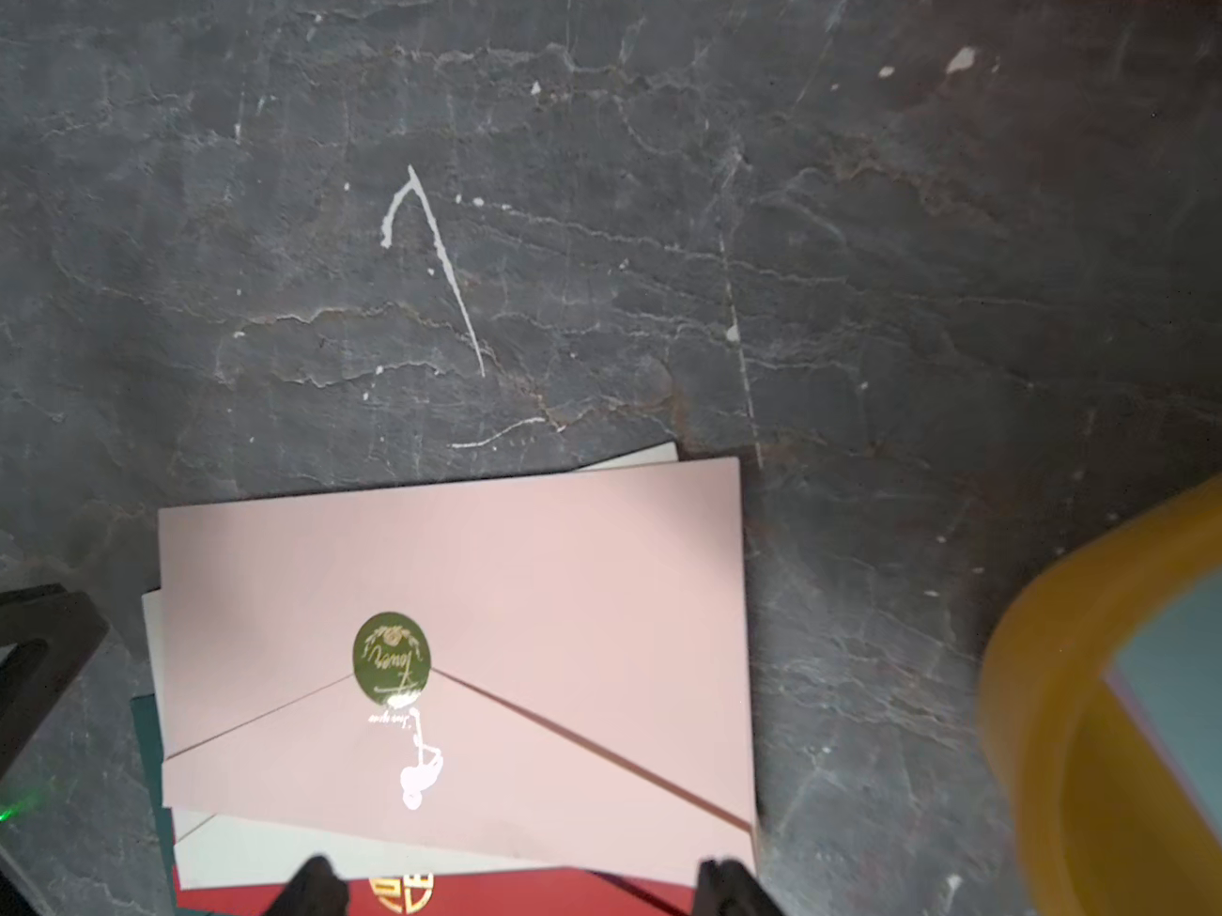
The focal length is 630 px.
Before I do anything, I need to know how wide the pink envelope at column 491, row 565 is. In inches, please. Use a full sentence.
From the image, the width of the pink envelope at column 491, row 565 is estimated at 4 in.

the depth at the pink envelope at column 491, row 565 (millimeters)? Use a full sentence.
The range from the camera to the pink envelope at column 491, row 565 is 200 mm.

